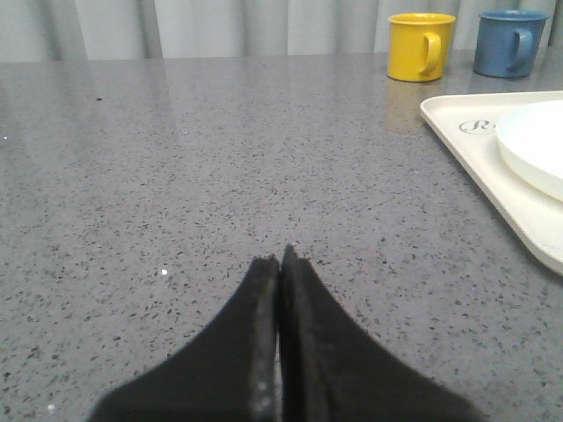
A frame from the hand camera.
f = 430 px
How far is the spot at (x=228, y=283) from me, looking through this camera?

0.216 metres.

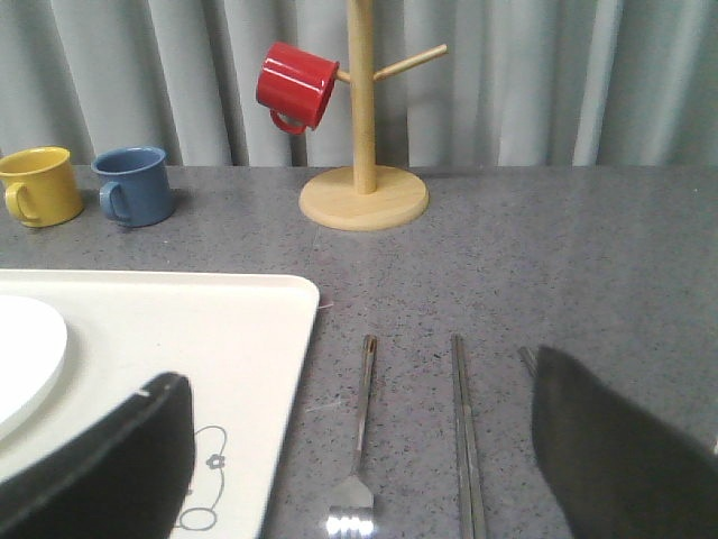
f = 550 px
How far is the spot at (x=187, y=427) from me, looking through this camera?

0.112 metres.

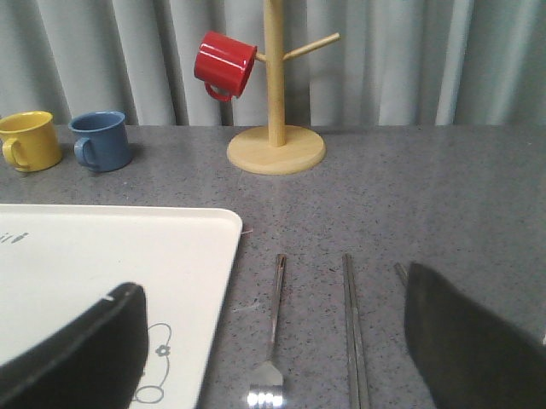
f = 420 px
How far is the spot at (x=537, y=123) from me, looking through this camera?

0.689 metres.

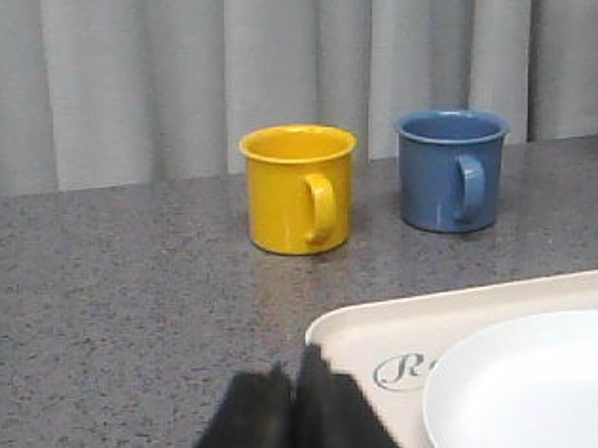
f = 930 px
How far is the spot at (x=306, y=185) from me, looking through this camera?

0.591 metres.

